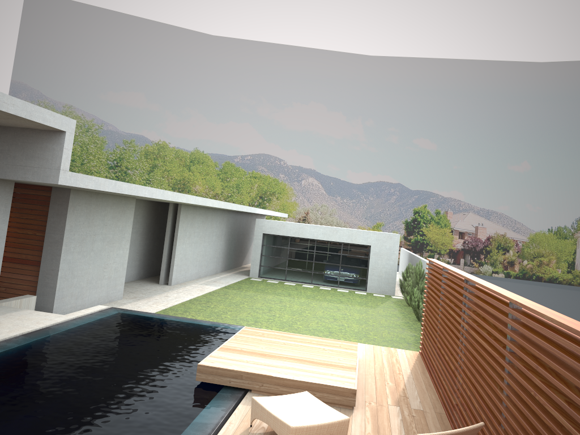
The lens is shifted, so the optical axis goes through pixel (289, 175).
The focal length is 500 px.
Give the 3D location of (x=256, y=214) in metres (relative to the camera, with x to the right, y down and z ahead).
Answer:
(-2.06, 2.45, 31.05)

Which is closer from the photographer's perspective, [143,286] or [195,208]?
[143,286]

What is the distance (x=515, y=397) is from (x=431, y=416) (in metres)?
2.71

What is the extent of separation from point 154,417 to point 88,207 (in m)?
8.10

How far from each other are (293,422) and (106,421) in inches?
73.5

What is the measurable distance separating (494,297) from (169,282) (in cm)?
1515

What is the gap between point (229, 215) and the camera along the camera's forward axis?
2494 cm

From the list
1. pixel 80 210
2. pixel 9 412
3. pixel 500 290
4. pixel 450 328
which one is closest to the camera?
pixel 500 290

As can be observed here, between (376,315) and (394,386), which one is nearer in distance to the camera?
(394,386)

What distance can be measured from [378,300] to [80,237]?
1268cm

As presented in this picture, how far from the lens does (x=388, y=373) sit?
768 centimetres

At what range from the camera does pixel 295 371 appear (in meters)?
6.44

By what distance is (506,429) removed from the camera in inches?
149

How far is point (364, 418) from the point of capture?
5.74 meters

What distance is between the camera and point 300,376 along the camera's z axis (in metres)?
6.25

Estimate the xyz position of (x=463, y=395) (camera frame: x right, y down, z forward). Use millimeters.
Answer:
(1840, 2334, 5306)

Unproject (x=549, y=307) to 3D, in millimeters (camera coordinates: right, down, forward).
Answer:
(14922, 7605, 28760)

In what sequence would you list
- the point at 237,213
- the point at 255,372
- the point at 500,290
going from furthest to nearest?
the point at 237,213 > the point at 255,372 > the point at 500,290

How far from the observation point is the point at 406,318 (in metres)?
16.7

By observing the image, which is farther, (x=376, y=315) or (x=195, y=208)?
(x=195, y=208)

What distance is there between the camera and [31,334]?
304 inches

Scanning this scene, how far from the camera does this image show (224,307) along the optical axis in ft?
49.5

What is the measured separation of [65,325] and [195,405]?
3947 millimetres
